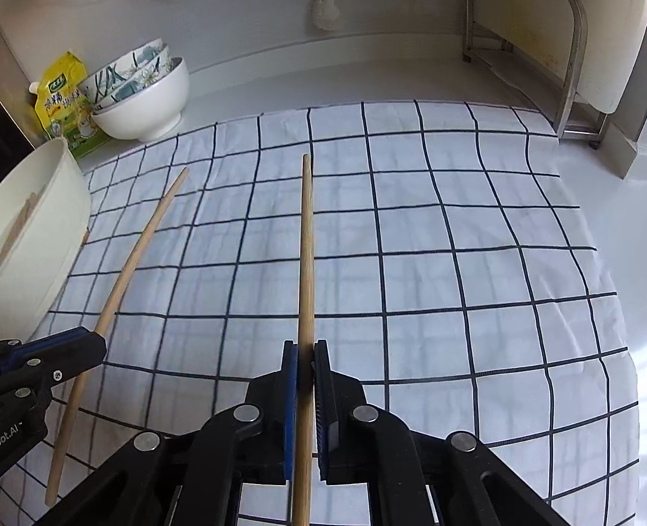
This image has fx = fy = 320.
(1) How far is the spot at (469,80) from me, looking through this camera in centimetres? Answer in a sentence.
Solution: The z-distance from the camera to the spot at (469,80) is 32.3 centimeters.
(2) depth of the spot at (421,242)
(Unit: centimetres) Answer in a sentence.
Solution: Relative to the camera, the spot at (421,242) sits at a depth of 19.6 centimeters.
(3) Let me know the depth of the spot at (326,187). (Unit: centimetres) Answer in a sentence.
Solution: The camera is separated from the spot at (326,187) by 23.7 centimeters.
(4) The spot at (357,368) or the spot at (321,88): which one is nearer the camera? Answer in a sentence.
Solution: The spot at (357,368) and the spot at (321,88) differ in depth, and the closer of them is the spot at (357,368).
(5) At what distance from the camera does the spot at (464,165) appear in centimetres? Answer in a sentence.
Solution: Judging by eye, the spot at (464,165) is 23.1 centimeters from the camera.
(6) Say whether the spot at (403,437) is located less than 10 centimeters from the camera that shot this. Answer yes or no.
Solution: yes
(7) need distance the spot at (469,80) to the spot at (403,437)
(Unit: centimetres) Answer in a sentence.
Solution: The Euclidean distance from the spot at (469,80) to the spot at (403,437) measures 41.4 centimeters.
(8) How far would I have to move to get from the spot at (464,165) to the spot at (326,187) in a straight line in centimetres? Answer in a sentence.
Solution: A string stretched from the spot at (464,165) to the spot at (326,187) would measure 11.6 centimeters.
